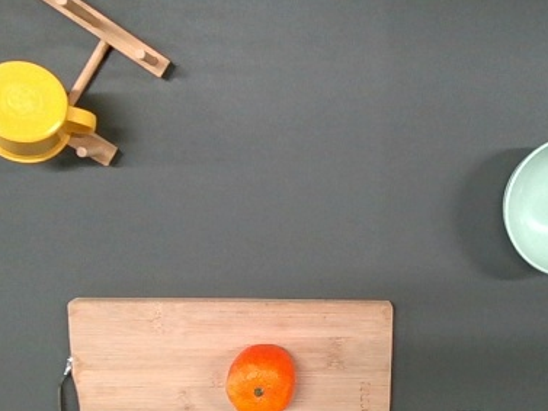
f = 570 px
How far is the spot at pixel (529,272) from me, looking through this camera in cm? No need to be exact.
It's roughly 56 cm from the lens.
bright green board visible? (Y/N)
N.
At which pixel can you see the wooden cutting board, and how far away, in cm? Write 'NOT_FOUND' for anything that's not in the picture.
(150,363), 59 cm
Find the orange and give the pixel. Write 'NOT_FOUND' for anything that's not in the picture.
(259,381)
